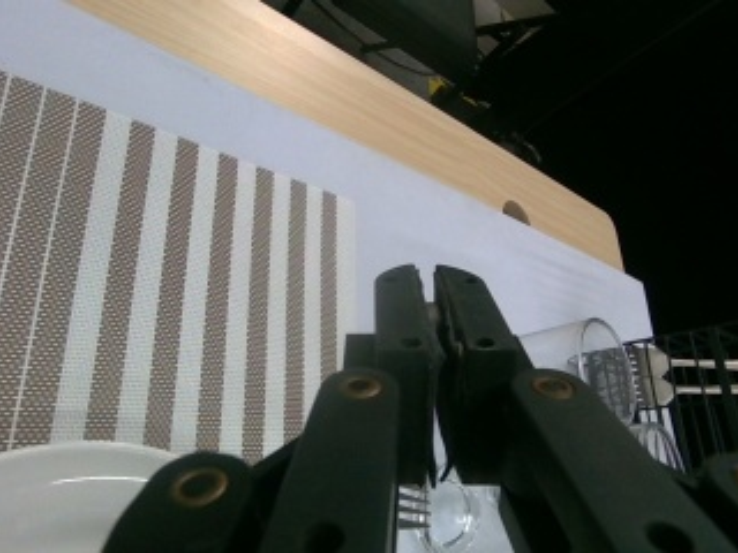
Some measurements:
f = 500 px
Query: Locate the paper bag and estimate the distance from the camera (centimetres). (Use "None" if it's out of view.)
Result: None
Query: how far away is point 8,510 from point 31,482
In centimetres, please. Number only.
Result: 1.0
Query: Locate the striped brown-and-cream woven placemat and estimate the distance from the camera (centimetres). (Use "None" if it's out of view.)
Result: 118,266, 22.4 centimetres
